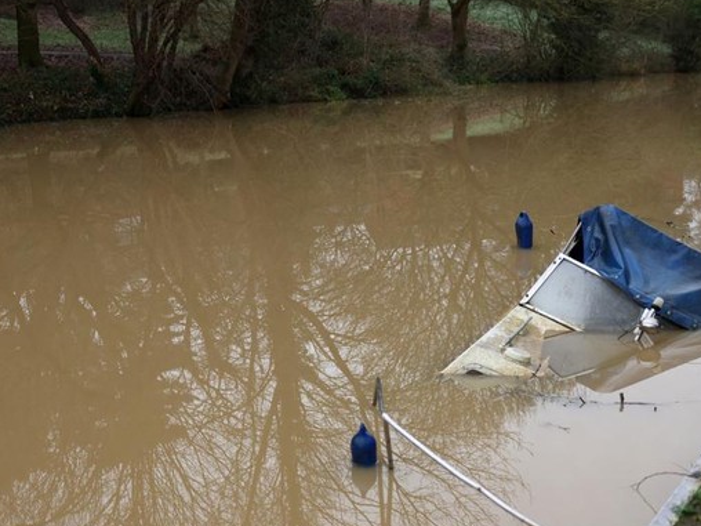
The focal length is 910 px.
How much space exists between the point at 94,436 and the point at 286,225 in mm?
6426

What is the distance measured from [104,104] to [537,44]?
1564 centimetres

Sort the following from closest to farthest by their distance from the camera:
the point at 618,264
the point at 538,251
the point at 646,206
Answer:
1. the point at 618,264
2. the point at 538,251
3. the point at 646,206

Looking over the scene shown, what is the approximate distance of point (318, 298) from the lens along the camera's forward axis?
9.65 m

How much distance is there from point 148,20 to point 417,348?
16.5 metres

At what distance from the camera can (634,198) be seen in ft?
45.9

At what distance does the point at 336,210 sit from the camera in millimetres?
13667

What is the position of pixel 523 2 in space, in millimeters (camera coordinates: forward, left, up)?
(29201, -5611, 8449)

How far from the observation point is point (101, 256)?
11.4 m

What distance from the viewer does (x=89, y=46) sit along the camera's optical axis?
2240 centimetres

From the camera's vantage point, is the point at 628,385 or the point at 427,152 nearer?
the point at 628,385

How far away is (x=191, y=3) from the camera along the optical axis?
2157 centimetres

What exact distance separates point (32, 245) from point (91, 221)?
1.30 metres

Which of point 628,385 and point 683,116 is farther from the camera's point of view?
point 683,116

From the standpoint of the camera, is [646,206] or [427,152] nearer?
[646,206]

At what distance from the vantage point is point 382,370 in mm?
7658

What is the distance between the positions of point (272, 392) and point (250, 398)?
19 cm

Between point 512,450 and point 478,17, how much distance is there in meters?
34.1

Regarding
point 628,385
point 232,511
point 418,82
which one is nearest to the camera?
point 232,511

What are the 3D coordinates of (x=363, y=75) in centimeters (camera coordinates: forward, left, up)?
(2721, -40, 560)

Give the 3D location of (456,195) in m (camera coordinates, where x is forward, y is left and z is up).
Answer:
(14.52, -1.70, 1.09)

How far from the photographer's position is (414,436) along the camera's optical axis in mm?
6375

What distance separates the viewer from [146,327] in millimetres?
8872
